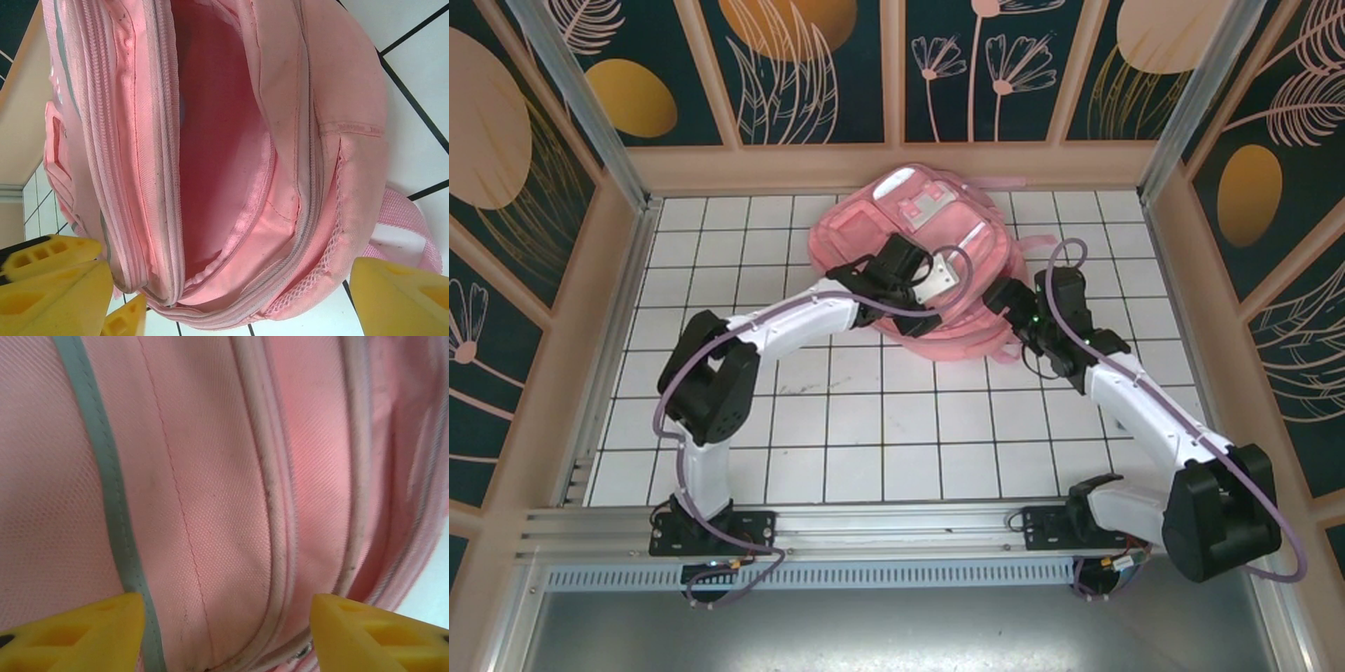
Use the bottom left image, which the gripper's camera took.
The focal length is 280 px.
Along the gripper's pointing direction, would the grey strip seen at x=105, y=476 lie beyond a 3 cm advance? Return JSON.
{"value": false}

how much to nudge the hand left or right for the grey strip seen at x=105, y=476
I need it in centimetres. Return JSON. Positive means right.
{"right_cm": -3.9}

